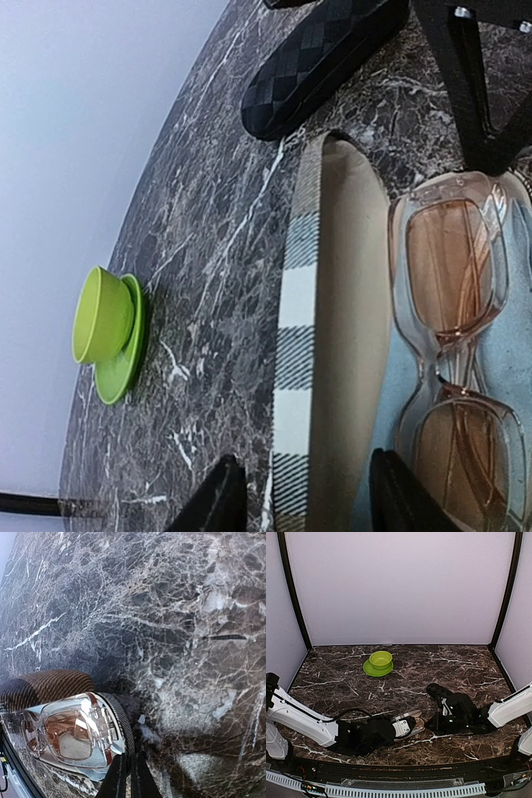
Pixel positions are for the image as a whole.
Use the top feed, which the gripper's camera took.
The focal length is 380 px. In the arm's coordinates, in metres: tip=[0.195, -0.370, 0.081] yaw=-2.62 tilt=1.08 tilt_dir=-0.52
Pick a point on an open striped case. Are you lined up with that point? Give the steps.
Open striped case: at (296, 332)
Going straight down, the gripper lands at: (309, 469)
Gap right in the image: about 0.011 m (measured in the arm's xy plane; from this camera angle, the point appears left of the landing spot)
Gap up in the image: about 0.034 m
Image right, in the arm's axes = (cos(yaw), sin(yaw)) = (cos(-2.62), sin(-2.62)) = (-0.867, -0.498)
Image up, in the arm's axes = (-sin(yaw), cos(yaw)) = (0.498, -0.867)
Move = gap right * image right + gap up * image up = 0.011 * (-0.867, -0.498) + 0.034 * (0.498, -0.867) = (0.007, -0.035) m
New position = tip + move = (0.195, -0.370) + (0.007, -0.035) = (0.202, -0.405) m
Length of the move = sqrt(0.007^2 + (-0.035)^2) = 0.036 m
Lined up (within 0.02 m)? 0.036 >= 0.02, so no
